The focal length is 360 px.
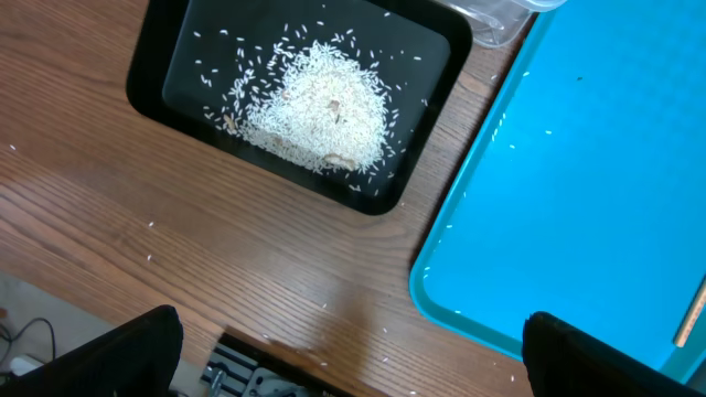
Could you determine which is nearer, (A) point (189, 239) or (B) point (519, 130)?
(B) point (519, 130)

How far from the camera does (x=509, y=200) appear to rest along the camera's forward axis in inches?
13.80

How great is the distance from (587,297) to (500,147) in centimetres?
18.1

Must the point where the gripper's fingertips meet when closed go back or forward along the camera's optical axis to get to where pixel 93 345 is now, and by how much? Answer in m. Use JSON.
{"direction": "back", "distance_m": 0.026}

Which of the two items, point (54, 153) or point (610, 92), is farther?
point (54, 153)

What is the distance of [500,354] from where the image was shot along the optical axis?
1.267ft

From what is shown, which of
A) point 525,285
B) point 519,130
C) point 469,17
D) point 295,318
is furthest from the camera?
point 295,318

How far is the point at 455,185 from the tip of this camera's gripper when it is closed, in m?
0.270

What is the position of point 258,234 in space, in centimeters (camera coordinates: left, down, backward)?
(10.1, 3.6, -37.9)

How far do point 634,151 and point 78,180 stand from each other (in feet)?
1.841

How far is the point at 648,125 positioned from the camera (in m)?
0.327

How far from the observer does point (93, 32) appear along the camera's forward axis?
34.9 centimetres

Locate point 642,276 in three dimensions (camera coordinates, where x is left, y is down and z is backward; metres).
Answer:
(-0.289, 0.077, -0.355)

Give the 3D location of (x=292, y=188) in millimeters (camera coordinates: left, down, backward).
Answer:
(63, -12, -366)

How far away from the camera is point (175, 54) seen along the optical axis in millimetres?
347

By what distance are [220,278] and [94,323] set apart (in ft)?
0.550

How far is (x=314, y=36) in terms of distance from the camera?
13.08 inches

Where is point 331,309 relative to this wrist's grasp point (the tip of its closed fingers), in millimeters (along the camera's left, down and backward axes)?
(24, 85, -295)

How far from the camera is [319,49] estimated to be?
33.4 centimetres

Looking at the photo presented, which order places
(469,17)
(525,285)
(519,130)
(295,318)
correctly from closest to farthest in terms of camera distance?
(469,17) → (519,130) → (525,285) → (295,318)

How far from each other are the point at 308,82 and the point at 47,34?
0.266m

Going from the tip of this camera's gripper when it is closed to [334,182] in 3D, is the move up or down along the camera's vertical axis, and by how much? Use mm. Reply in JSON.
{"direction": "up", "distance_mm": 51}

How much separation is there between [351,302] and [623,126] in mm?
316

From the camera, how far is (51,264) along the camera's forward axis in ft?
1.319

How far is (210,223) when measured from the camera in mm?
380

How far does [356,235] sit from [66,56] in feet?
1.124
